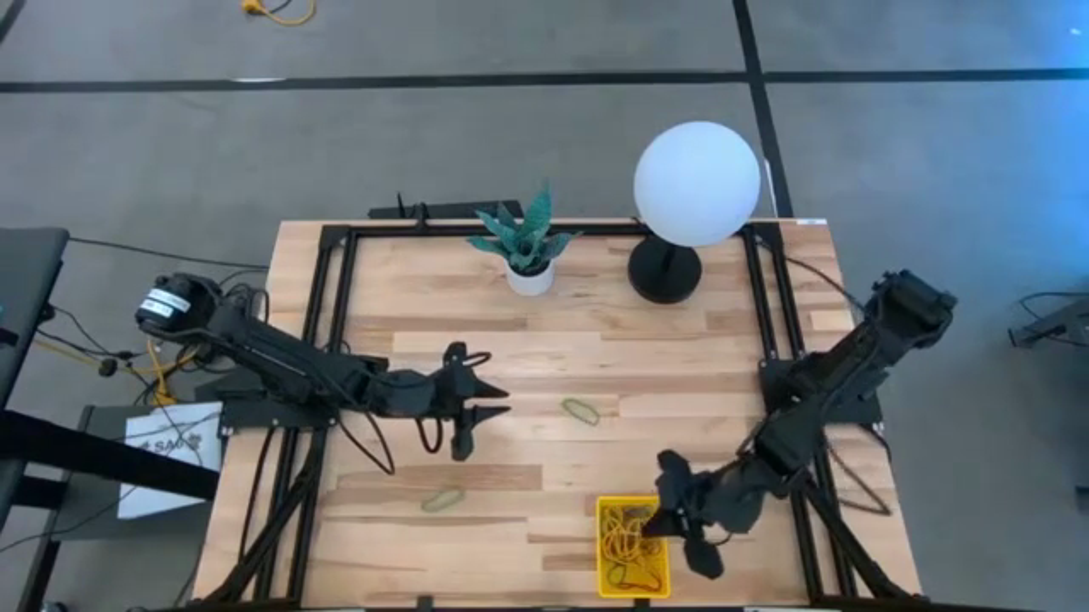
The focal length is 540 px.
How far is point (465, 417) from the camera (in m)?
0.827
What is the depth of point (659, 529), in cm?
79.8
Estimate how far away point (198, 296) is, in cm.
71.4
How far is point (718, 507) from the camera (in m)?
0.674
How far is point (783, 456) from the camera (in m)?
0.706
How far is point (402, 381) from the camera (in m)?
0.735
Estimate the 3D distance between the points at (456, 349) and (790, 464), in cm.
51.0
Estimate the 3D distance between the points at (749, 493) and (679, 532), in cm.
15.4
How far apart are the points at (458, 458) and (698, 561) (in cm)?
36.1
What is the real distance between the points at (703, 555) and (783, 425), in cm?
20.1
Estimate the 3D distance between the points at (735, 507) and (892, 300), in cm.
33.1
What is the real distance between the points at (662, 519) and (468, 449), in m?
0.309
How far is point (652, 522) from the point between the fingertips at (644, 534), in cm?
2.9
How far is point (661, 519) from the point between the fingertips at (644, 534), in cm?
4.0
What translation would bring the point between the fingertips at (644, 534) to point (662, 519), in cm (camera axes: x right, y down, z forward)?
2.5, -2.9, -1.4
